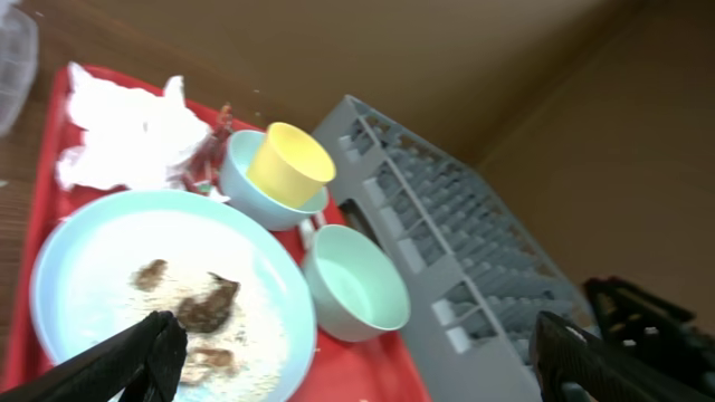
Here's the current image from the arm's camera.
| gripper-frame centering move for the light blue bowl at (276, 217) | 3 inches left, then 4 inches down |
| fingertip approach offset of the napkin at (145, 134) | 9 inches |
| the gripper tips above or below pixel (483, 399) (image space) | above |
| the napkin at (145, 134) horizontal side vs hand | left |
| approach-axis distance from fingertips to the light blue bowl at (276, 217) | 9 inches |
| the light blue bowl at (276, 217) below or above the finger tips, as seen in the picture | above |
